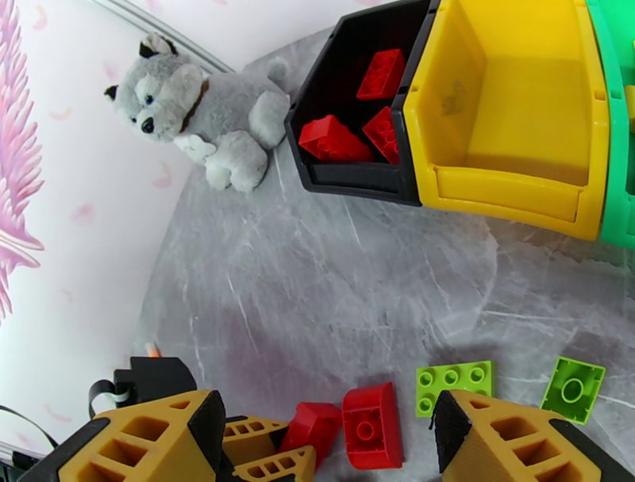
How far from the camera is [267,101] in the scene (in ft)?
1.25

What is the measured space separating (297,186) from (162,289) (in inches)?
12.45

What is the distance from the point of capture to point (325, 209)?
1.032 feet

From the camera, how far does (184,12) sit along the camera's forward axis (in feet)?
1.56

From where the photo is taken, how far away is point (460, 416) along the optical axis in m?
0.07

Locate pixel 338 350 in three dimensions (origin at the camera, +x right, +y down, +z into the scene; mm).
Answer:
(9, 85, 253)

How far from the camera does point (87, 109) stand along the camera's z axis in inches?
18.80

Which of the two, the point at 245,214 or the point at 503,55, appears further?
the point at 245,214

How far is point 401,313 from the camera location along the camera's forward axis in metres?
0.23

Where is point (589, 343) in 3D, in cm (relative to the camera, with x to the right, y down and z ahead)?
(15.2, 5.9, 13.9)

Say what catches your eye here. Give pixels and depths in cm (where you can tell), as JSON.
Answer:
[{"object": "yellow bin", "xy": [507, 199], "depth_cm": 16.8}, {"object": "black bin", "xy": [357, 177], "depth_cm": 25.0}, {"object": "green bin", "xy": [614, 158]}]

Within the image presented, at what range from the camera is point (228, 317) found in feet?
1.18

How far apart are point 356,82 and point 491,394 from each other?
29.2cm

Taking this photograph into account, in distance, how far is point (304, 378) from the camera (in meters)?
0.26

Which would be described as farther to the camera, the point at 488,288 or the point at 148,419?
the point at 488,288

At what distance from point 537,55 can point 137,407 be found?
13.32 inches

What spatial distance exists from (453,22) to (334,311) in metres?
0.25

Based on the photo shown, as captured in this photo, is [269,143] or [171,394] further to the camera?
[269,143]
